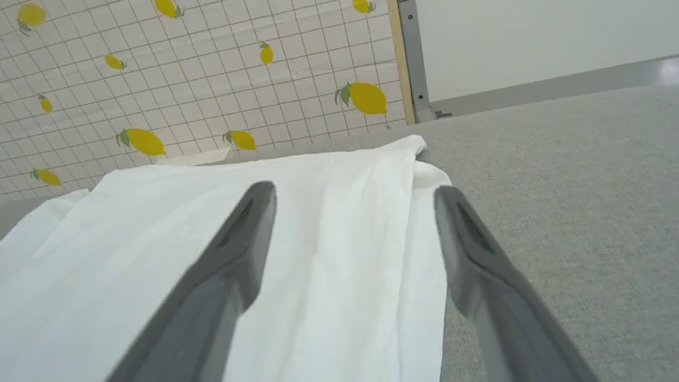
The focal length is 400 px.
Prompt: Using depth, how far is point (283, 311) from point (529, 19)? [m] Number only.
Response: 0.998

Prompt: depth from camera for point (502, 149)
[m] Number only.
Response: 0.354

Prompt: dist point (502, 149) to point (361, 200)? [m] Number only.
Response: 0.143

Prompt: Which of point (283, 311) or point (170, 377) is the shorter distance from the camera?
Response: point (170, 377)

Prompt: How far is point (170, 377) to point (558, 216)? [m] Number only.
Response: 0.269

Prompt: Is it the case that point (361, 200) is closer to the camera than point (135, 220)?
Response: Yes.

Prompt: Looking at this photo, what's the depth of point (558, 216)? [m] Number only.
Response: 0.267

Prompt: What's the depth of point (529, 19) in this frame? [m] Number only.
Response: 0.950

